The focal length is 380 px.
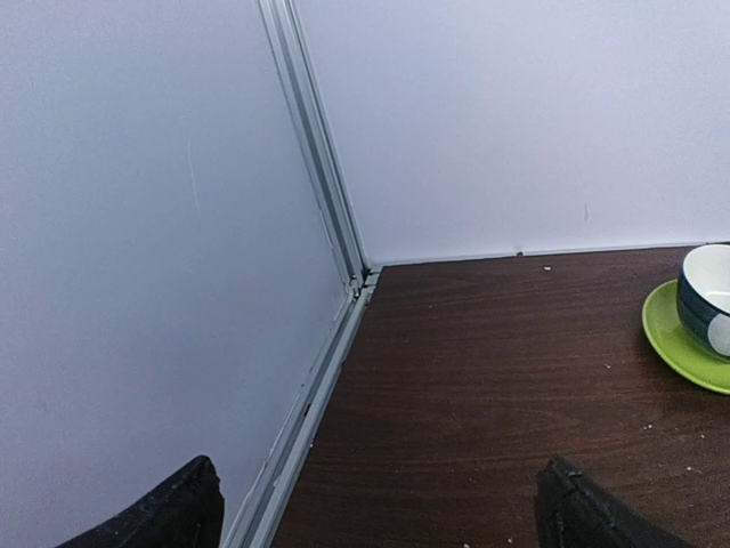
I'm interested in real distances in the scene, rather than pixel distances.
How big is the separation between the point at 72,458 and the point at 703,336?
41.6 centimetres

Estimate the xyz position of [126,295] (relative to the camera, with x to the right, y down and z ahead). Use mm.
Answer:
(-145, 6, 192)

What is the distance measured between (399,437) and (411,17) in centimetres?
41.9

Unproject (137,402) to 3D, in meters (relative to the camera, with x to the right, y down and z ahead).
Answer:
(-0.139, 0.068, 0.189)

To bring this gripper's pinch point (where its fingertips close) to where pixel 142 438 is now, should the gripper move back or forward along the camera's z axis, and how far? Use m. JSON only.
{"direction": "forward", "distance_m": 0.092}

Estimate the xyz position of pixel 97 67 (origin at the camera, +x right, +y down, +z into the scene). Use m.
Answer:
(-0.166, -0.131, 0.163)

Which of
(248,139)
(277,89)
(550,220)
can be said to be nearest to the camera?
(248,139)

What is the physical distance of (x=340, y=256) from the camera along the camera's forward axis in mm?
509

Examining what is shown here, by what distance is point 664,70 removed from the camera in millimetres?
303

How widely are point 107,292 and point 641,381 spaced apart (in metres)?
0.37

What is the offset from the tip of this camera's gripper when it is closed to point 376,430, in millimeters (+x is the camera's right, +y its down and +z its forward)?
(1, 59, 188)

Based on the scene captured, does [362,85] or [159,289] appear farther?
[362,85]

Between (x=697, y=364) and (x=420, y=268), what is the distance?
0.33 metres

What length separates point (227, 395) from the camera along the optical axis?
0.879 feet

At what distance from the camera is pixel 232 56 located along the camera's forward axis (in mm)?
297

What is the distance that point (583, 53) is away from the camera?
32.9cm

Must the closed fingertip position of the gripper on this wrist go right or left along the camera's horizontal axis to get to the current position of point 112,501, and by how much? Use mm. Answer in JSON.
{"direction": "left", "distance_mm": 145}

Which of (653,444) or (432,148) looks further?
(432,148)

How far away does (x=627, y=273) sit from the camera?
36.6 cm

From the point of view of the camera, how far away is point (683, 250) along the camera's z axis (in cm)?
37.5

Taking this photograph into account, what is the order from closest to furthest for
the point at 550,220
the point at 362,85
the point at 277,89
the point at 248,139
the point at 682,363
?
the point at 682,363
the point at 248,139
the point at 277,89
the point at 362,85
the point at 550,220

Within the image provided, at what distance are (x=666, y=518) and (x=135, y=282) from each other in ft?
1.16

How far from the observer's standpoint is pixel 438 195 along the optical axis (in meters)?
0.46

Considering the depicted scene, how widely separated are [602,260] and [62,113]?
1.676ft

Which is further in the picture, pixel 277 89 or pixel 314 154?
pixel 314 154

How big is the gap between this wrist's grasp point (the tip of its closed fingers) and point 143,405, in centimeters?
17.1

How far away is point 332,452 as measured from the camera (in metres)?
0.27
